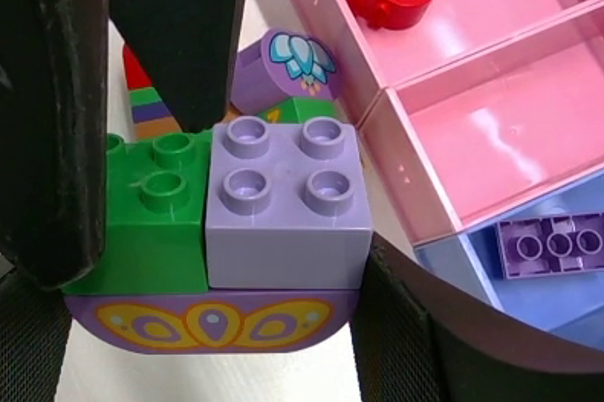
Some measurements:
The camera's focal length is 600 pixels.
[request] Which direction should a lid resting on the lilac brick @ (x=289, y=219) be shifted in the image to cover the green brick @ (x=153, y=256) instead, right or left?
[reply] left
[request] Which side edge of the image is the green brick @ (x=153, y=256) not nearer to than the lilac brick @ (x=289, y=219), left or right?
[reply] right
